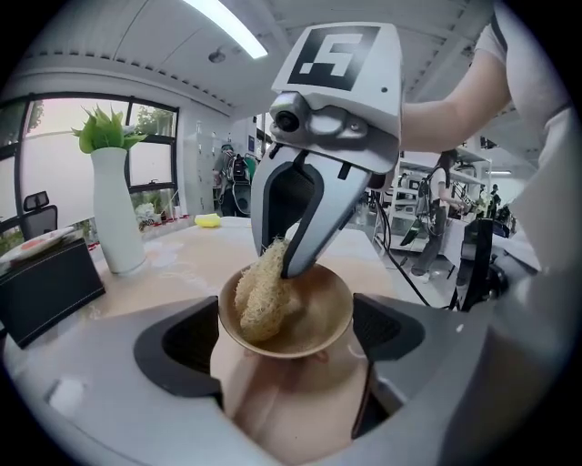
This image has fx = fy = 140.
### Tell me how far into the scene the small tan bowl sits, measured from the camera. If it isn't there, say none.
Somewhere near 123 millimeters.

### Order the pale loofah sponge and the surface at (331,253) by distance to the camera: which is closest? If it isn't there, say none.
The pale loofah sponge, by the look of it.

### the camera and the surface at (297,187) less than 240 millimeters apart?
yep

